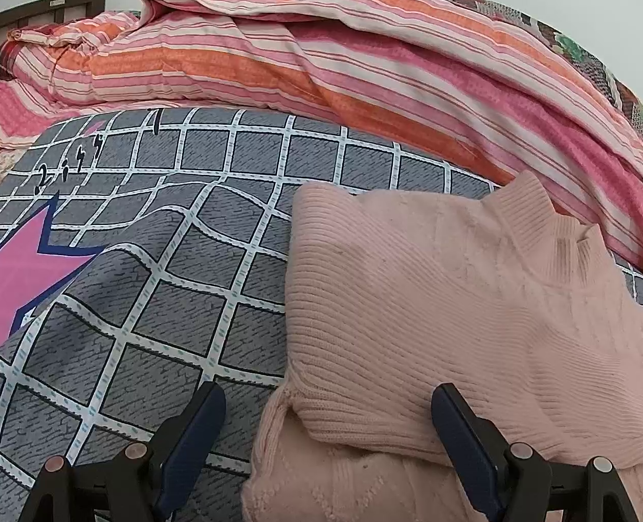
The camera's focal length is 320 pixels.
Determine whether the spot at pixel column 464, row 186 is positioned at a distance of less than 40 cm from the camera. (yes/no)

Yes.

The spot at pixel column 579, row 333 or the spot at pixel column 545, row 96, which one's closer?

spot at pixel column 579, row 333

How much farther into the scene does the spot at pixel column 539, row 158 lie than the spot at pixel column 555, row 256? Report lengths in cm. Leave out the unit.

4.5

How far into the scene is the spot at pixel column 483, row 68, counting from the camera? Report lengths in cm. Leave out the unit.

22.9

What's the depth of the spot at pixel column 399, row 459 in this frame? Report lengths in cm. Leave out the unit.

8.7

